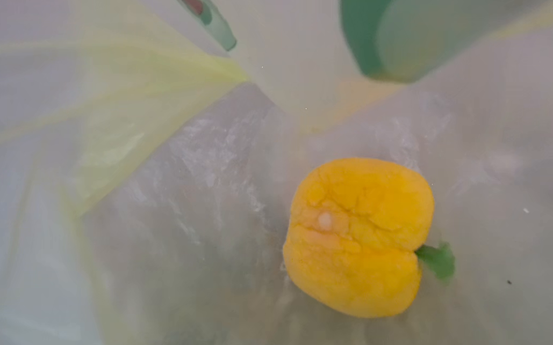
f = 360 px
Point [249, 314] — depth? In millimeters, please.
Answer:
173
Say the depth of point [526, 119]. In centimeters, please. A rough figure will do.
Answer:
23
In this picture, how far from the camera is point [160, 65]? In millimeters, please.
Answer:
274
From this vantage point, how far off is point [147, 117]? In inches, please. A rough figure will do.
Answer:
10
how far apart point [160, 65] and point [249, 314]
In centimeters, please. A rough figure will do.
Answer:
19
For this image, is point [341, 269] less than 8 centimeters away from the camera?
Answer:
Nope
